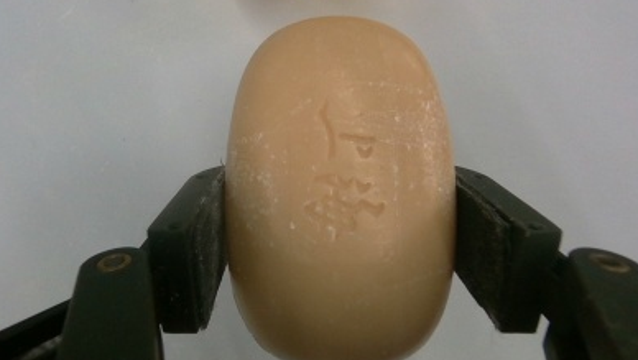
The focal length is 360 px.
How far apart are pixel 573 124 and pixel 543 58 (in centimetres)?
3.7

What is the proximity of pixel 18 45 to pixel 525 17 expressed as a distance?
24.9 centimetres

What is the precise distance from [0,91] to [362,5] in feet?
0.565

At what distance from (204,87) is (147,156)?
4.0cm

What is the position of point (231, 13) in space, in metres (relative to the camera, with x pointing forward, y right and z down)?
(0.171, -0.043, -0.081)

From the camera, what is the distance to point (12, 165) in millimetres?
146

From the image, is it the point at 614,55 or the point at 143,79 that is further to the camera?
the point at 614,55

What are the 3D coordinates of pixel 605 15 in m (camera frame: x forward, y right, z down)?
(0.197, 0.155, -0.089)

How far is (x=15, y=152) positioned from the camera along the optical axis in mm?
147

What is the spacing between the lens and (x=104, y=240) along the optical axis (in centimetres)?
14.5

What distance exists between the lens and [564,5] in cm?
19.5

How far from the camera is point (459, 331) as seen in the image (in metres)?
0.156

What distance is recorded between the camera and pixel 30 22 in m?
0.158

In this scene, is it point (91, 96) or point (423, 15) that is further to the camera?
point (423, 15)

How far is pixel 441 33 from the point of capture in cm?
18.3

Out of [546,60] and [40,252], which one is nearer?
[40,252]

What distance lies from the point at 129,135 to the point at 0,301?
0.267ft

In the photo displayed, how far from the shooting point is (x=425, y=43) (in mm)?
180

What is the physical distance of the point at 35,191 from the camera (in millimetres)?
145

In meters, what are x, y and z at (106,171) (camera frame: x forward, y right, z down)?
(0.150, -0.092, -0.004)

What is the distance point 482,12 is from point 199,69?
14.8 cm
